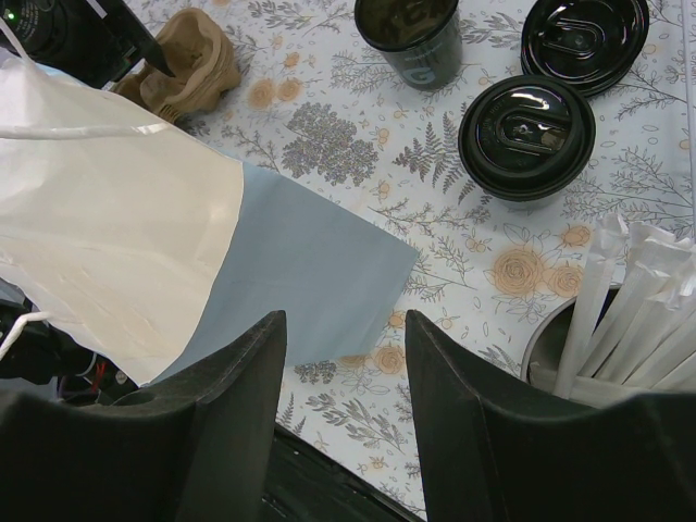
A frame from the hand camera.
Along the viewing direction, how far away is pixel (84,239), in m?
Around 0.201 m.

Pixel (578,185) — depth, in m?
Around 0.364 m.

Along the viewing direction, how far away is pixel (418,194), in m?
Around 0.423 m.

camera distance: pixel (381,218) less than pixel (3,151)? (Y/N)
N.

